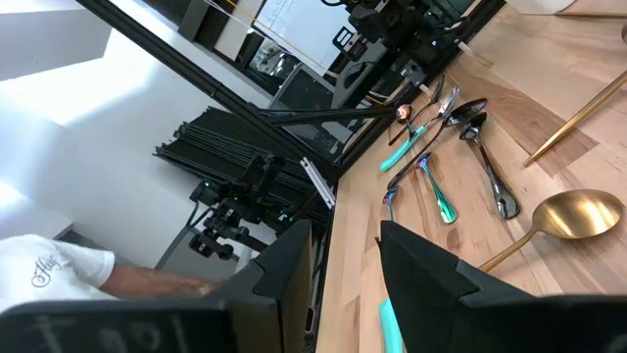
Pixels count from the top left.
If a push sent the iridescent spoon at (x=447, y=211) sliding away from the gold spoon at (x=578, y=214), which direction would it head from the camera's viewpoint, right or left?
left

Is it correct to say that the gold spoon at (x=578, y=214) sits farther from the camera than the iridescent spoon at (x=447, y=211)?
no

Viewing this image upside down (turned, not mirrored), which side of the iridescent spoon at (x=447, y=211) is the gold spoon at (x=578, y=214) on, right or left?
left

